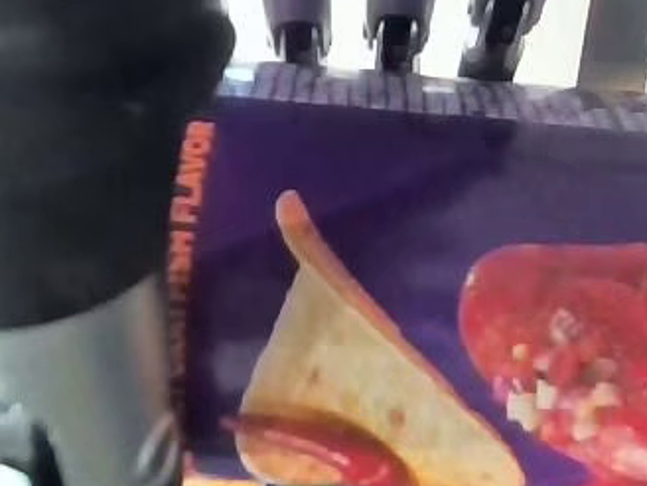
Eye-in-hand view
### Distance from camera: which is greater, the purple can seen at (x=586, y=317) or the point at (x=32, y=340)?
The purple can seen at (x=586, y=317)

### camera to the point at (x=519, y=370) distance pls
Report lengths in metres.
0.088m

### How far does the camera sit from the point at (x=517, y=319), in metres?
0.088m

### Is the point at (x=133, y=417) less than 0.04m away from where the picture was taken? Reply YES or NO.
NO

### Can you tell how far the point at (x=81, y=291) is from the camera, in metres?
0.064m

### Could you estimate how far the point at (x=95, y=469) is from the camera, in metres?
0.076m

